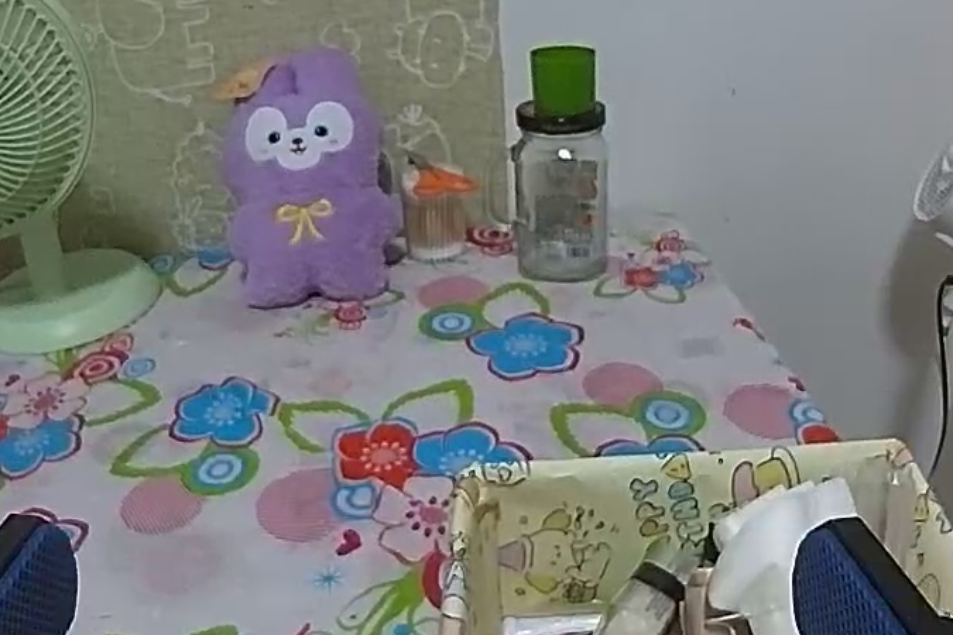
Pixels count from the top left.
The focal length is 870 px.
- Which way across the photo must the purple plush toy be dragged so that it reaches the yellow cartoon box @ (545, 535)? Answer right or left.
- Right
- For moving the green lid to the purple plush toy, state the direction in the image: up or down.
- Down
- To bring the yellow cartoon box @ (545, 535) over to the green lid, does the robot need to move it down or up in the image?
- Up
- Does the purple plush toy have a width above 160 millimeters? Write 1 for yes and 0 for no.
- 0
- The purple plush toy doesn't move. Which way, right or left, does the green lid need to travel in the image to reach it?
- Left
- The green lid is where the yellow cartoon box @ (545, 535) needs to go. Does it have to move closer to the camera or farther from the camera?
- Farther
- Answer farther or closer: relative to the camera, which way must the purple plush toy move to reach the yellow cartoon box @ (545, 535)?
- Closer
